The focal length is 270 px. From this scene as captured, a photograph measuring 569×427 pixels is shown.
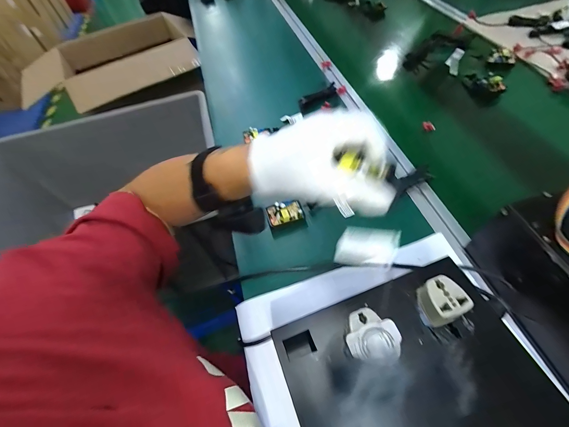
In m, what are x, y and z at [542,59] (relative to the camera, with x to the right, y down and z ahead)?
(0.587, -0.350, 0.616)

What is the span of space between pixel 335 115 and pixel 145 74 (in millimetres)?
1268

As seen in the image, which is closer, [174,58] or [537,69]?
[537,69]

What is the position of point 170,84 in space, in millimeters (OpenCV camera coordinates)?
(-484, -545, 1147)

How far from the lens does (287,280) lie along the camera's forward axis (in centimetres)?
37.8

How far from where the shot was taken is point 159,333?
241mm

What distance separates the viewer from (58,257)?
21.3 centimetres

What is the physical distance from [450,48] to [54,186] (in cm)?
110.5

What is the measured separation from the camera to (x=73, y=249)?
0.226 m

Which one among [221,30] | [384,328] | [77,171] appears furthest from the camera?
[221,30]

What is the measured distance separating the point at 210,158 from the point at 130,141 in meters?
0.580

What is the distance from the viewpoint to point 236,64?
124.7cm

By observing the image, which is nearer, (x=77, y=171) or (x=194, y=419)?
(x=194, y=419)

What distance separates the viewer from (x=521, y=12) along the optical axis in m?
0.768

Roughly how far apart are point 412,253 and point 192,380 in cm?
31.4

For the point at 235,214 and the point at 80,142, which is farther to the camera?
the point at 80,142

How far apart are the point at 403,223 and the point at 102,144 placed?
742mm

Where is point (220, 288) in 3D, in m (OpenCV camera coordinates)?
(-0.164, 0.194, 0.700)

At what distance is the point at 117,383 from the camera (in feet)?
0.631

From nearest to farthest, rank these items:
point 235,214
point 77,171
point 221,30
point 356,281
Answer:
1. point 235,214
2. point 356,281
3. point 77,171
4. point 221,30

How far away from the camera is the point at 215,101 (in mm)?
1308

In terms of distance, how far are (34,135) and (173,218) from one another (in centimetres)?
61.2

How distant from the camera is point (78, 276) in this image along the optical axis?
0.213 metres
